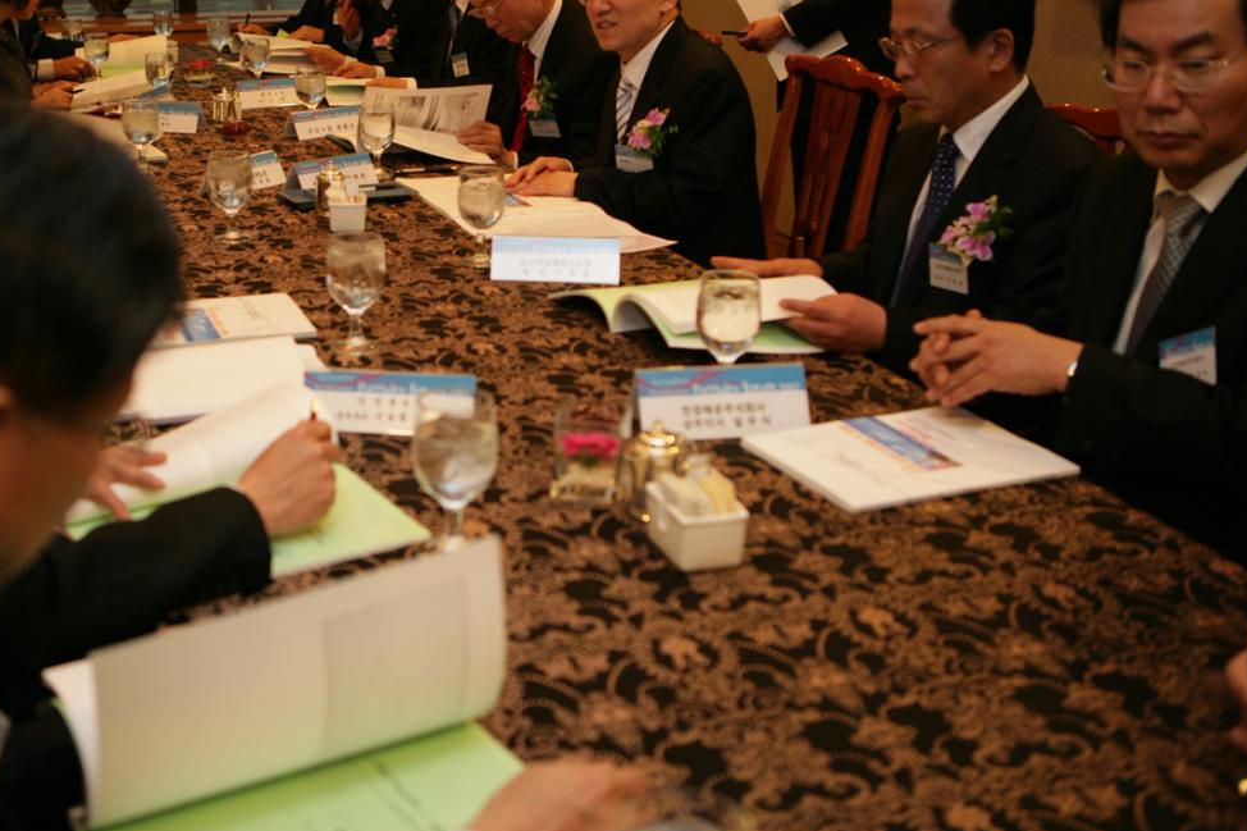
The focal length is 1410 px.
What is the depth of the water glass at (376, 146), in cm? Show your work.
Endpoints: (388, 111), (380, 181)
Physical size ≈ 17.2 cm
Apparent size = sqrt((388 - 380)^2 + (181 - 111)^2) = 70 px
Depth = focal length * physical size / apparent size = 1410 * 17.2 / 70 = 346.5 cm
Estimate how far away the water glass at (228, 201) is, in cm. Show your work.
Endpoints: (228, 150), (228, 243)
Physical size ≈ 18.3 cm
Apparent size = 243 - 150 = 93 px
Depth = focal length * physical size / apparent size = 1410 * 18.3 / 93 = 277.5 cm
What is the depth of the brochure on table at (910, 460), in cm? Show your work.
Endpoints: (742, 441), (1077, 472)
Physical size ≈ 38.8 cm
Apparent size = sqrt((1077 - 742)^2 + (472 - 441)^2) = 336 px
Depth = focal length * physical size / apparent size = 1410 * 38.8 / 336 = 162.8 cm
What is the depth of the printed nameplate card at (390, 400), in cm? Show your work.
Endpoints: (303, 384), (477, 391)
Physical size ≈ 21.4 cm
Apparent size = sqrt((477 - 303)^2 + (391 - 384)^2) = 174 px
Depth = focal length * physical size / apparent size = 1410 * 21.4 / 174 = 173.4 cm
